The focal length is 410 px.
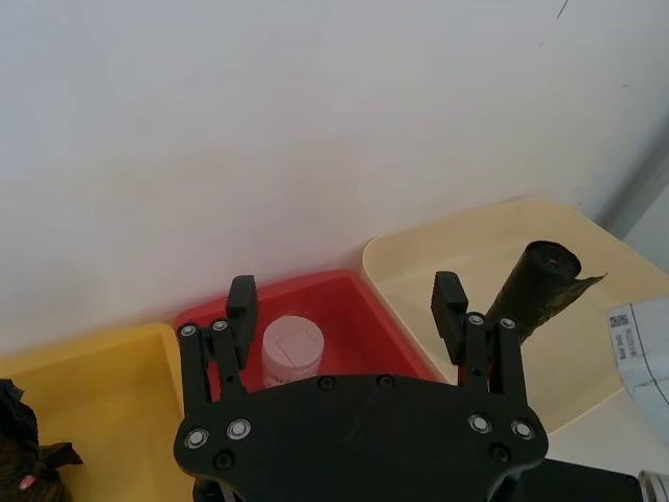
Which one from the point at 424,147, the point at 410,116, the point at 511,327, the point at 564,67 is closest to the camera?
the point at 511,327

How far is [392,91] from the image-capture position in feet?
1.126

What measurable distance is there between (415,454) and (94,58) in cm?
23.4

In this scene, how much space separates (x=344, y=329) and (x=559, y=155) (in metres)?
0.415

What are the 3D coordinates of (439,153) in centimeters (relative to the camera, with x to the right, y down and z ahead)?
(11.2, -10.5, 43.3)

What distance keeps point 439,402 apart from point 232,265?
0.276 meters

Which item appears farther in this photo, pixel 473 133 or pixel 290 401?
pixel 473 133

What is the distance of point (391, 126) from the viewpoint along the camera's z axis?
0.368 metres

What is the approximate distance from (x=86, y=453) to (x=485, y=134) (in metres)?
0.482

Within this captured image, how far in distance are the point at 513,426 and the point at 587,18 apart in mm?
481

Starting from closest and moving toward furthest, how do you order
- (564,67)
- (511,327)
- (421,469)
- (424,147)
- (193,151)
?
(421,469)
(511,327)
(193,151)
(424,147)
(564,67)

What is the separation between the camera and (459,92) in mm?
391

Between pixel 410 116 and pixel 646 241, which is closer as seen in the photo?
pixel 410 116

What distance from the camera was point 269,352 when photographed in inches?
12.91

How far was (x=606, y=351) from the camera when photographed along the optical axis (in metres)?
0.552

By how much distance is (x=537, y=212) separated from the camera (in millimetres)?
616

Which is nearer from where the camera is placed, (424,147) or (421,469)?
(421,469)

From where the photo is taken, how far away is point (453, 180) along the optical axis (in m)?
0.481

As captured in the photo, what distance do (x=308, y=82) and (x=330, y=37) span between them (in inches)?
1.29

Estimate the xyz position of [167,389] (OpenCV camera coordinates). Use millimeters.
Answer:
(-148, 122, 365)

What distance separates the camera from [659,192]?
868 millimetres

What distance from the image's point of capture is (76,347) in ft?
1.021

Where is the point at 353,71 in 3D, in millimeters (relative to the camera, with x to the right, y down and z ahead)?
(15, -136, 309)
